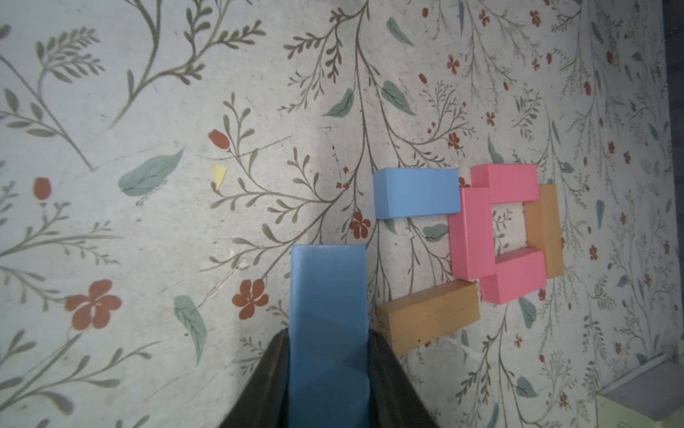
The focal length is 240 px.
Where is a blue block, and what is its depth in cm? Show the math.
Pixel: (328, 387)
Endpoints: (289, 336), (368, 336)
Span in pixels = 368 - 289 = 79 px
True span ≈ 2.7 cm
Distance = focal length * true span / span in pixels = 240 * 2.7 / 79 = 8.2 cm
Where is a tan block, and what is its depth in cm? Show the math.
Pixel: (542, 217)
Endpoints: (526, 233), (560, 230)
Span in pixels = sqrt((560 - 526)^2 + (233 - 230)^2) = 34 px
True span ≈ 2.9 cm
Distance = focal length * true span / span in pixels = 240 * 2.9 / 34 = 20.5 cm
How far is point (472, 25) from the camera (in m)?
0.204
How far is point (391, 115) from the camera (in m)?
0.166
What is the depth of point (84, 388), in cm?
9.9
